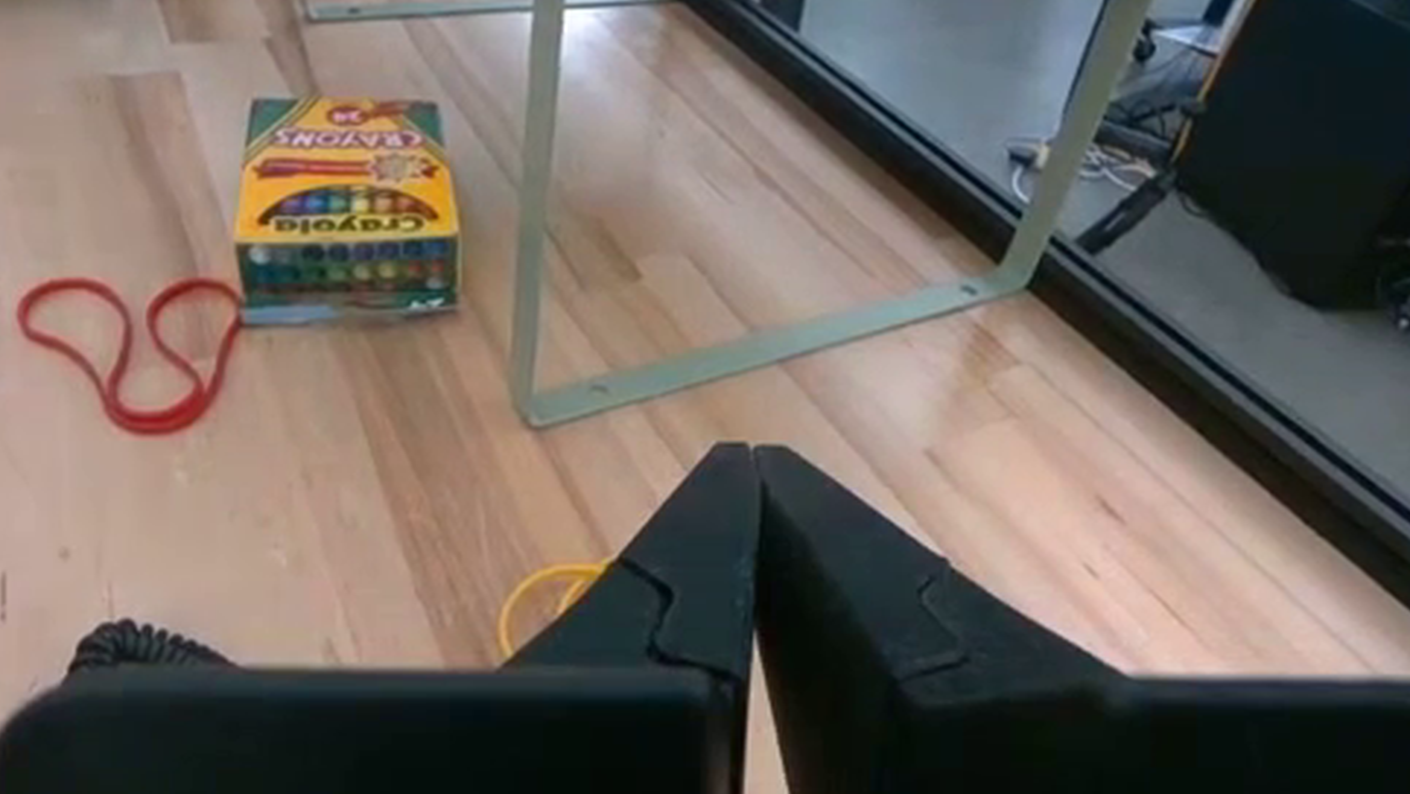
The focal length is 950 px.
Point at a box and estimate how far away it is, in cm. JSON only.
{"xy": [348, 226], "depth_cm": 32.2}
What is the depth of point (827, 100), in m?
0.499
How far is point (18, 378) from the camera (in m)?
0.281
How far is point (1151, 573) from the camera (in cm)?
29.1
